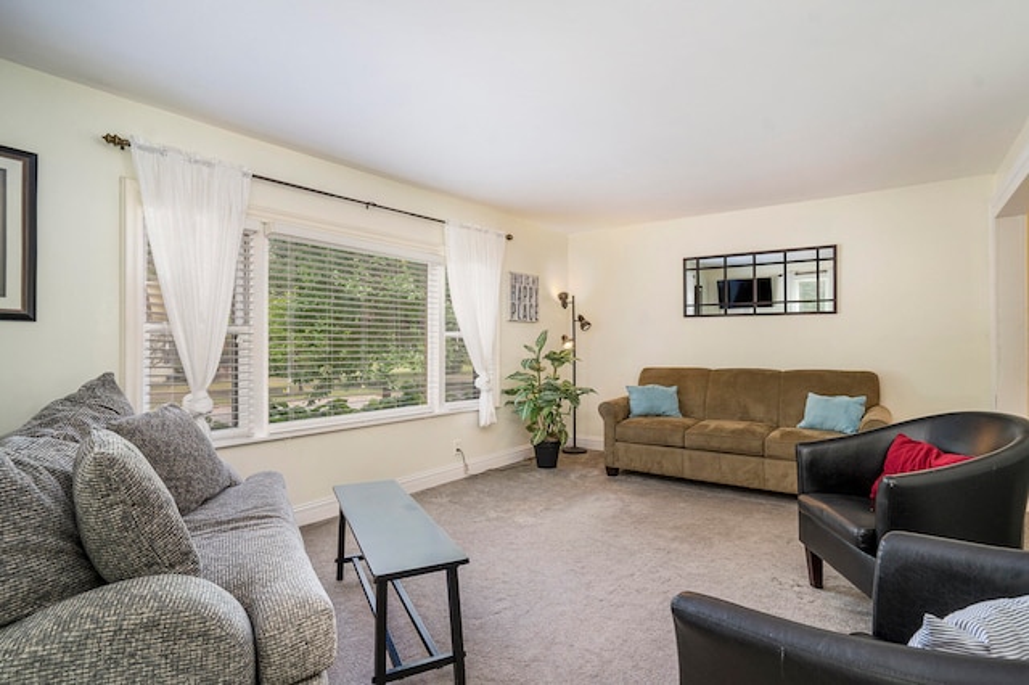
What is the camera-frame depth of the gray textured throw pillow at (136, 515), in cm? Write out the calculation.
Edges: (94, 429), (157, 575)
Physical size across the line of sight ≈ 36.3 cm
Apparent size = √((157 - 94)² + (575 - 429)²) = 159 px
Focal length ≈ 520 px
Depth = focal length · physical size / apparent size = 520 · 36.3 / 159 = 118.7 cm
